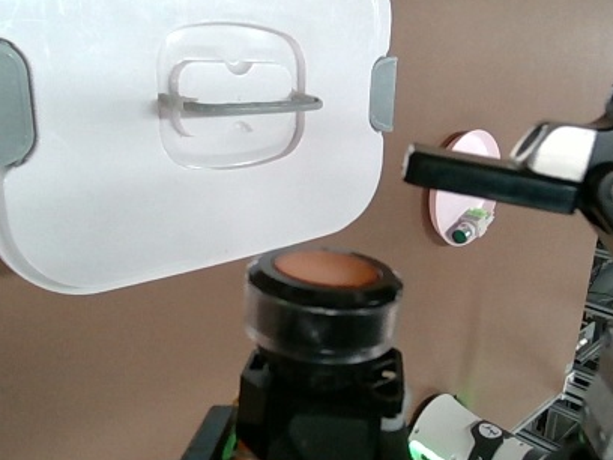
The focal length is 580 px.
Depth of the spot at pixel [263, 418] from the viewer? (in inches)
5.1

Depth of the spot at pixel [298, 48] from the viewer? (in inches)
17.2

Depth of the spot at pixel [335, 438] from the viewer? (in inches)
5.0

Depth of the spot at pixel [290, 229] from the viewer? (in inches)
18.7

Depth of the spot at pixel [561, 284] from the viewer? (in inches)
51.7

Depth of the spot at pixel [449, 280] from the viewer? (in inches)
37.8

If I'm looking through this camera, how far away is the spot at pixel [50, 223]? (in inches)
13.4

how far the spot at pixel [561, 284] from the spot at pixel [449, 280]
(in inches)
19.7

